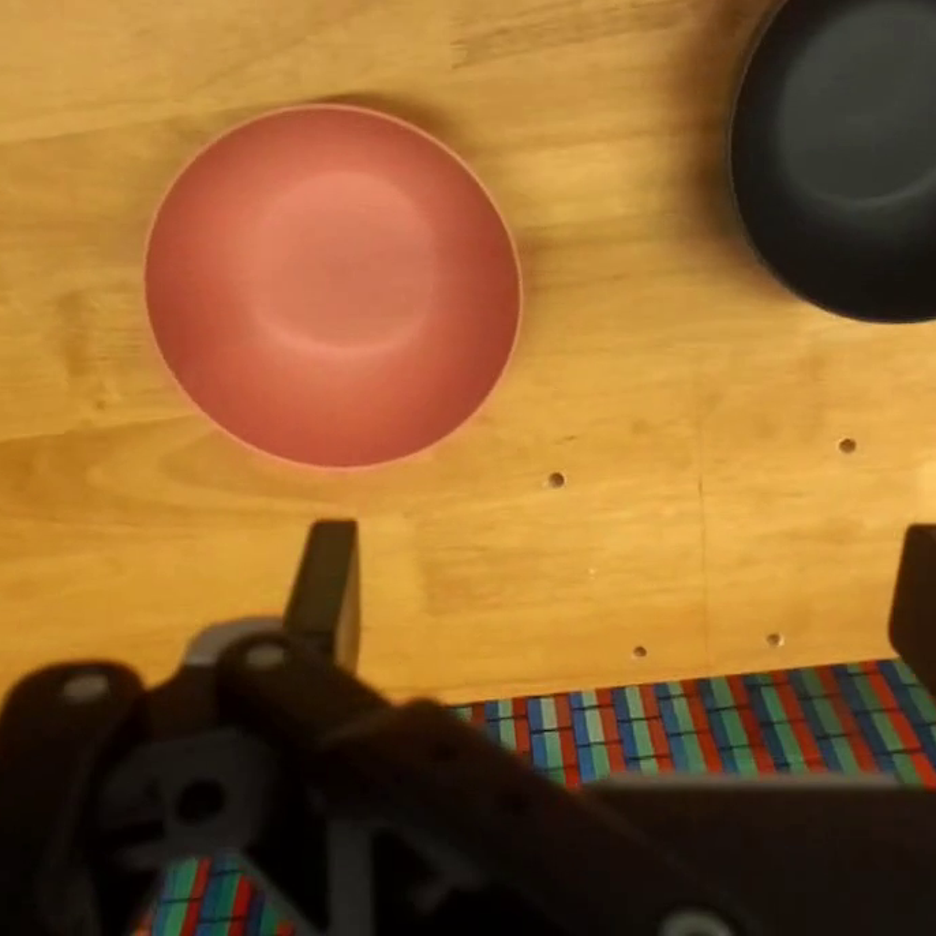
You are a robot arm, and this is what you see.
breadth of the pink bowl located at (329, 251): 0.181 m.
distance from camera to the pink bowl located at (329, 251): 0.505 m.
